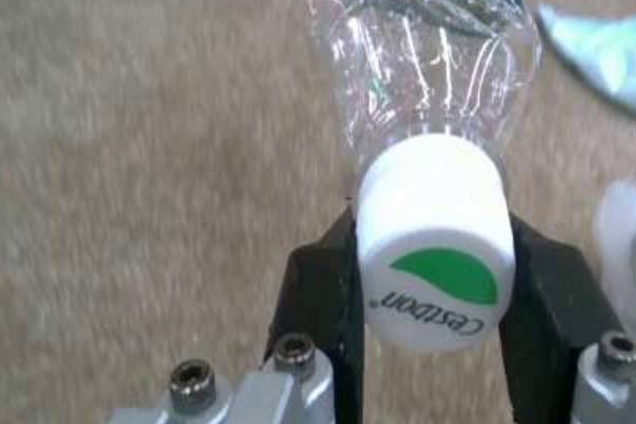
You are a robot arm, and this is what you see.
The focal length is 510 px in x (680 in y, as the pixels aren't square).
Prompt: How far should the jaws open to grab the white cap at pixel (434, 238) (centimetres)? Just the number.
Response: 3.1

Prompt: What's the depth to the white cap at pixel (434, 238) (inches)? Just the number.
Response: 3.9

